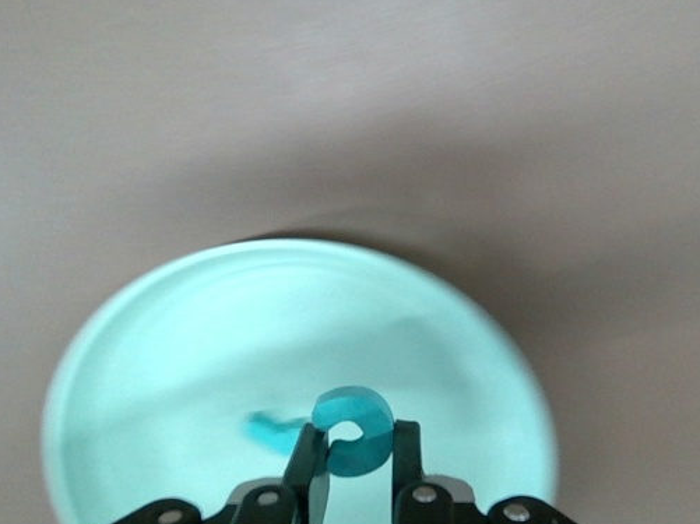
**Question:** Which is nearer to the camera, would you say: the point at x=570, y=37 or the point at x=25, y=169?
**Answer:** the point at x=570, y=37

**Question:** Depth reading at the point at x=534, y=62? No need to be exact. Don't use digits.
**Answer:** one hundred eighty-six millimetres

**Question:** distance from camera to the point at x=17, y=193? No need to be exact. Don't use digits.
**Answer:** two hundred sixteen millimetres

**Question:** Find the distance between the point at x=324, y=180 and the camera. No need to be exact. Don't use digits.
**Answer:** two hundred three millimetres

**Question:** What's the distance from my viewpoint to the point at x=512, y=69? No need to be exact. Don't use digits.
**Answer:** one hundred eighty-seven millimetres

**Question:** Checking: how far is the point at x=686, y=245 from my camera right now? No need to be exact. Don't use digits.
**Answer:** one hundred ninety-nine millimetres

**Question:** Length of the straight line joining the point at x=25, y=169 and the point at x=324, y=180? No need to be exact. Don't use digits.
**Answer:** one hundred fourteen millimetres

